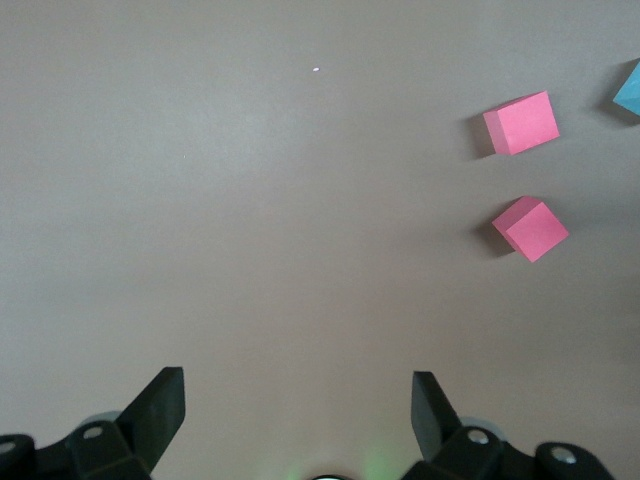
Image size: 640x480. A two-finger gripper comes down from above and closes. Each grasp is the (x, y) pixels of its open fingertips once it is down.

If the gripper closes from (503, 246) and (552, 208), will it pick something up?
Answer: Yes

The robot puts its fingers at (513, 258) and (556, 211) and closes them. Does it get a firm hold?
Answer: Yes

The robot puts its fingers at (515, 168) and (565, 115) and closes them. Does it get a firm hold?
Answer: No

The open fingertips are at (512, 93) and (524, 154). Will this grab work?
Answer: Yes

